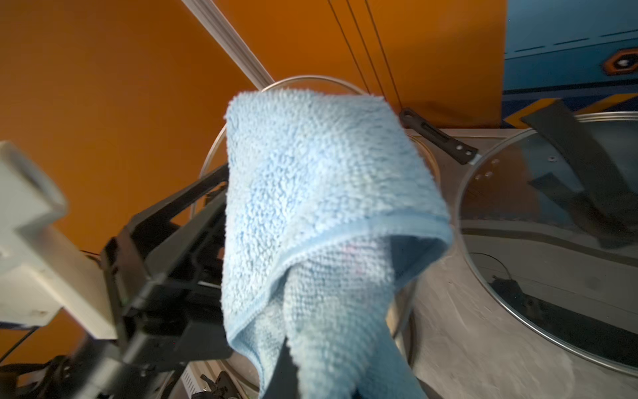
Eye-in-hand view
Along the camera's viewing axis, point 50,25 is 0.432 metres out.
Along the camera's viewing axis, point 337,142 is 0.064 metres out.
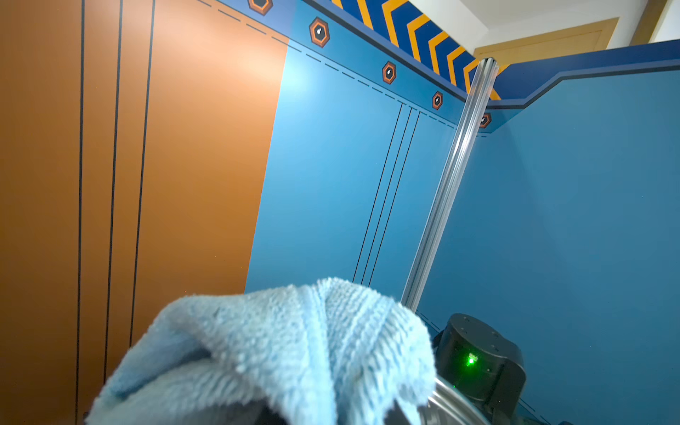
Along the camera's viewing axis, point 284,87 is 0.474 metres out.
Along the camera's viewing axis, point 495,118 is 0.711 metres out.
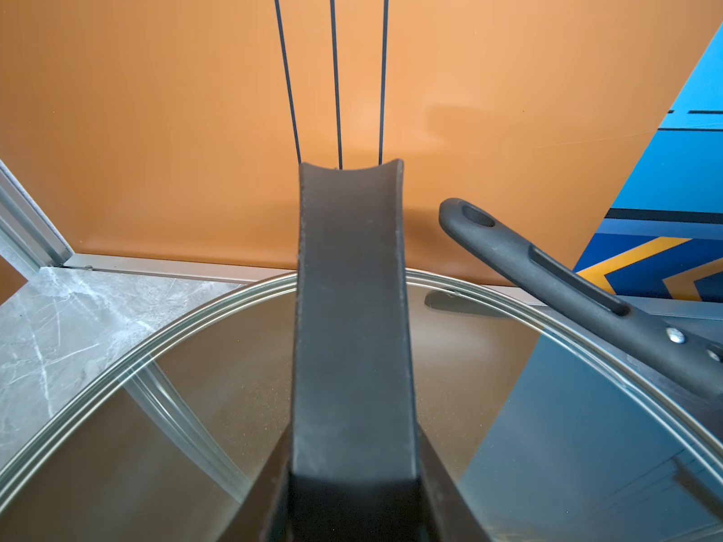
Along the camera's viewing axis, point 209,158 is 0.278 metres out.
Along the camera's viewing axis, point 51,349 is 0.268 metres out.
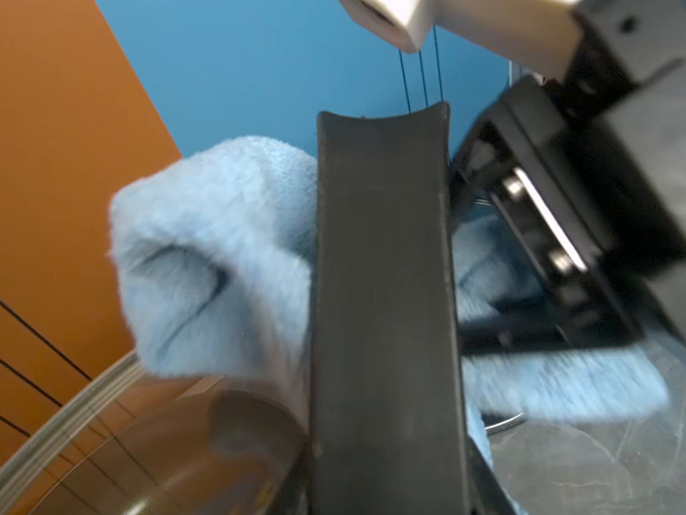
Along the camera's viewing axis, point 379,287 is 0.082 metres out.
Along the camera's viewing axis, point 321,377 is 0.077 metres out.
